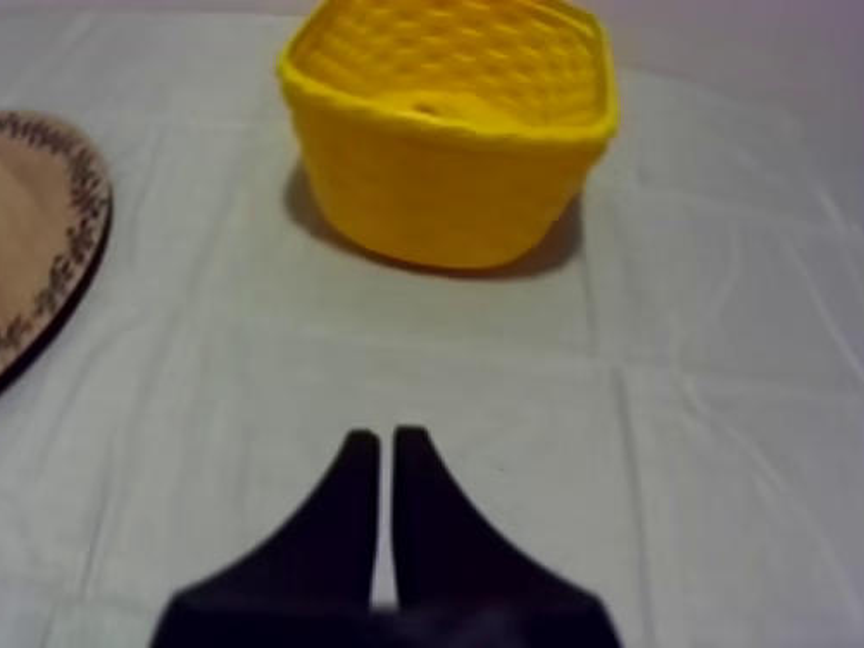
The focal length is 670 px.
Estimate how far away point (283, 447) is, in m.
0.291
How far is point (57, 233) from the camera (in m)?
0.349
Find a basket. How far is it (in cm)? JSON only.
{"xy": [450, 97], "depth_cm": 48.8}
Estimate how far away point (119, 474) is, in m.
0.271
